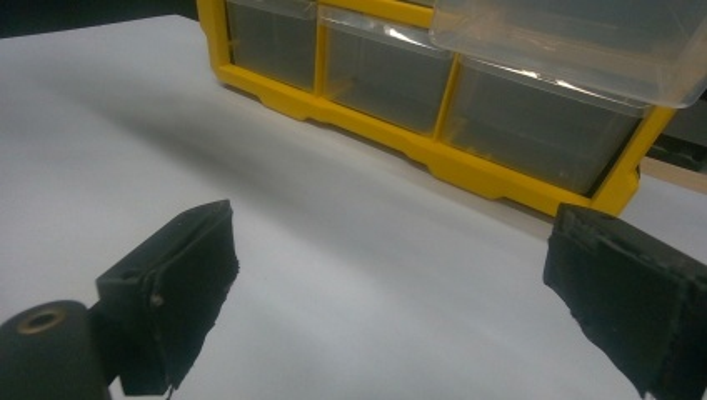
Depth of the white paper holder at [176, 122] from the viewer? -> I can't tell, because I don't see any white paper holder.
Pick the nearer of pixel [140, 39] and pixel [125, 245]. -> pixel [125, 245]
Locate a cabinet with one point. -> [434, 154]
